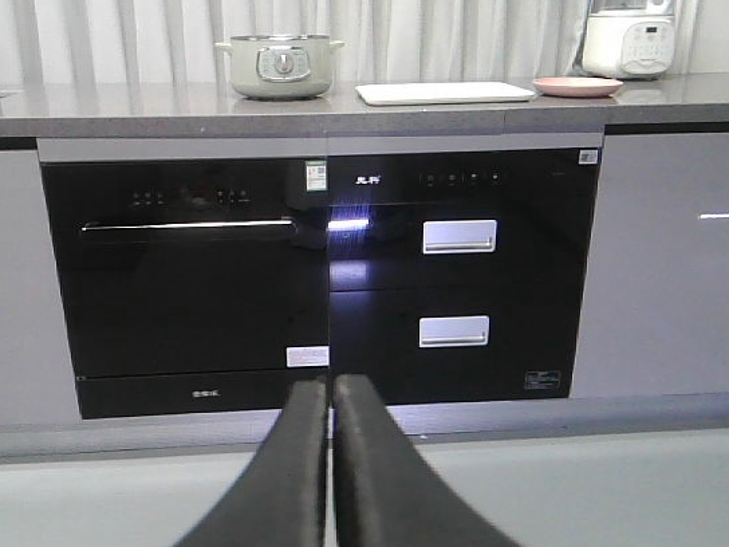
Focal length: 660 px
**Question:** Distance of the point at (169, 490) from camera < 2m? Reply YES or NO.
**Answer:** YES

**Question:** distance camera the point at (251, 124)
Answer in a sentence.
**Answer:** The point at (251, 124) is at a depth of 1.32m.

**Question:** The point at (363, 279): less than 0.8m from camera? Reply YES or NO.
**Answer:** NO

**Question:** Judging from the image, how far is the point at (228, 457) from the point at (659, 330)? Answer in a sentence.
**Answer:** The straight-line distance between the point at (228, 457) and the point at (659, 330) is 1.07m.

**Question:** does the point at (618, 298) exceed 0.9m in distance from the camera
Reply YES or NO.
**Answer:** YES

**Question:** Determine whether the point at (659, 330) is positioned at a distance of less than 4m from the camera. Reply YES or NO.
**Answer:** YES

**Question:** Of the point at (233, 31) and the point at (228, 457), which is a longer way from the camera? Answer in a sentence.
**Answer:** Of the point at (233, 31) and the point at (228, 457), the camera is farther from the point at (233, 31).

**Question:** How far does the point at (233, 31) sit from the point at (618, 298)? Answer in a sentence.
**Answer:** Taking depth into account, the point at (618, 298) and the point at (233, 31) are 1.23m apart.

